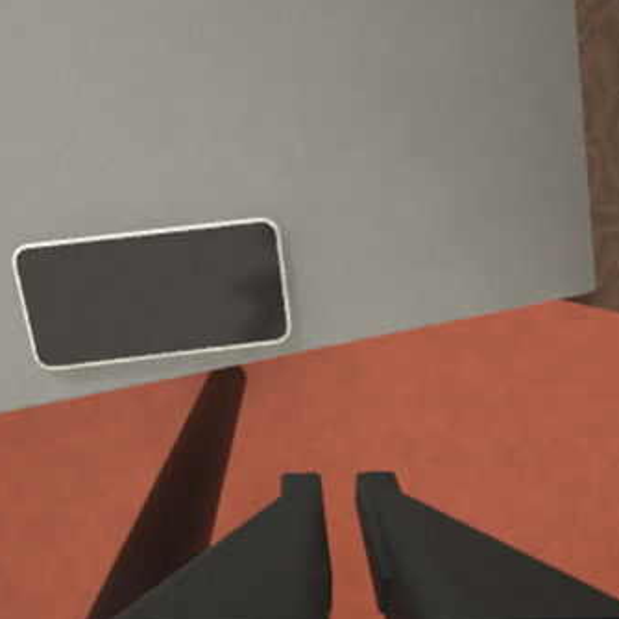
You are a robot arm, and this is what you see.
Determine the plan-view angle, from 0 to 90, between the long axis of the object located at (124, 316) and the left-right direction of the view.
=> 6°.
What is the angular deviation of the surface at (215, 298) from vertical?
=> 90°.
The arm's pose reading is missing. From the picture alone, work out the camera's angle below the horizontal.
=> 81°.
